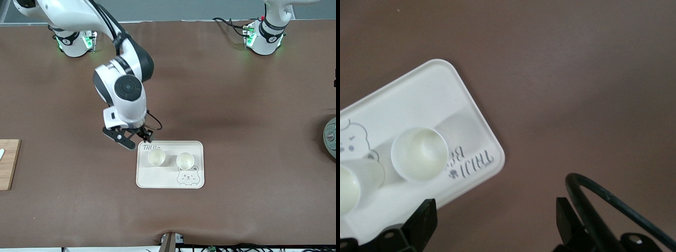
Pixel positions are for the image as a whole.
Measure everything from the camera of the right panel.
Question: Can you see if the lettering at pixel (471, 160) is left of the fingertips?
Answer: Yes.

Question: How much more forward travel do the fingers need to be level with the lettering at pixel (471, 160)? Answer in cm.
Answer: 19.2 cm in the pointing direction.

